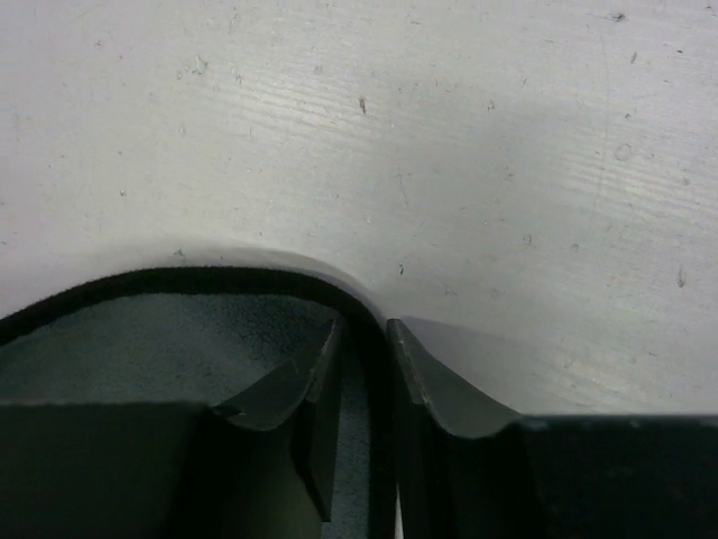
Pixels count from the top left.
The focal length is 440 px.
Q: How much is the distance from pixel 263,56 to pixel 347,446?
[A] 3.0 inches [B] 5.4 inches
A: B
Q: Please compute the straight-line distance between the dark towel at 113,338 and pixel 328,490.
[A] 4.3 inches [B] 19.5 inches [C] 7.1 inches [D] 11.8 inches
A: A
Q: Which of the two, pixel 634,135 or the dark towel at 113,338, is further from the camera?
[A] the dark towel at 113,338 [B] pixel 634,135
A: A
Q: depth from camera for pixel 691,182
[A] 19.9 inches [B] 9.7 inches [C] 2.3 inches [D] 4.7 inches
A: D
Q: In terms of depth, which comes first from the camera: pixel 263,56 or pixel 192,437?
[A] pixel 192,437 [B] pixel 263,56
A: A
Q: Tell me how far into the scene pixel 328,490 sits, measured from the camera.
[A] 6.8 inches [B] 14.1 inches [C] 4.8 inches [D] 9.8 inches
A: C
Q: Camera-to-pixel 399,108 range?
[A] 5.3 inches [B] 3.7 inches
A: A
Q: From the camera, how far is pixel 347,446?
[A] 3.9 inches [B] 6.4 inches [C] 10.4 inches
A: B
